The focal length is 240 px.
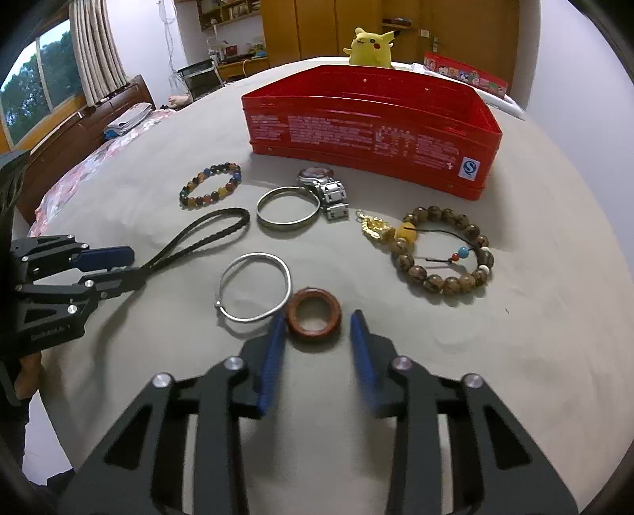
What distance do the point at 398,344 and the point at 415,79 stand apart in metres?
0.379

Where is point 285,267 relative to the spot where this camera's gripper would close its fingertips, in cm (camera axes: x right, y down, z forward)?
(-2.1, -3.2, 1.8)

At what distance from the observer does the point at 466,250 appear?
0.447ft

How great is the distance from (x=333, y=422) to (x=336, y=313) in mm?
55

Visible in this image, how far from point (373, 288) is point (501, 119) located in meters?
0.553

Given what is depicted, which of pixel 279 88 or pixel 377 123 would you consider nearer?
pixel 377 123

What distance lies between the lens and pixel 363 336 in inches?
3.91

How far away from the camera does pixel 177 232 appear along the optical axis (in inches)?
6.98

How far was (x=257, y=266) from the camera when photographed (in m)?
0.151

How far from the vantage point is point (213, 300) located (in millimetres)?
136

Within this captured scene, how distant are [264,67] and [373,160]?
256.2 centimetres

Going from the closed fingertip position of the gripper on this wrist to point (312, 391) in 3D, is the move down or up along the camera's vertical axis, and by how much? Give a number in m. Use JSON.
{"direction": "down", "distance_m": 0.026}

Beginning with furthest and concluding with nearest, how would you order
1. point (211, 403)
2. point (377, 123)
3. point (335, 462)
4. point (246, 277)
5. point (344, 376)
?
point (377, 123), point (246, 277), point (344, 376), point (335, 462), point (211, 403)

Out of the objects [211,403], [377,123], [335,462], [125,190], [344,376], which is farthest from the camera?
[125,190]

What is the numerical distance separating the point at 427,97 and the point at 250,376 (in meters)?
0.413

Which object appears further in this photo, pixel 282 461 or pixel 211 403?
pixel 282 461

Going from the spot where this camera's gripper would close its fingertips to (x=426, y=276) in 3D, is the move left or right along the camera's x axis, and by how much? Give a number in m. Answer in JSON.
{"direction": "right", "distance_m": 0.062}

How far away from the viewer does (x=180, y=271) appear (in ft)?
0.500

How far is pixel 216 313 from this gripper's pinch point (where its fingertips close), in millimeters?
61

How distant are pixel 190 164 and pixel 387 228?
0.805 feet

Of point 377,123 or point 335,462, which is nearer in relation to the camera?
point 335,462

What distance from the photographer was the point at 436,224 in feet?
0.542

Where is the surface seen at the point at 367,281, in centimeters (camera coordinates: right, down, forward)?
(2.9, 1.2, 14.0)

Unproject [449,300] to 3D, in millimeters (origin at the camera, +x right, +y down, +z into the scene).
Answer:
(78, 24, 128)

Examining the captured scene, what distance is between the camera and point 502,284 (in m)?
0.130

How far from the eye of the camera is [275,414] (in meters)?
0.098

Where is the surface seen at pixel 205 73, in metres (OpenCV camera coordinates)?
(-1.080, -1.783, 1.612)
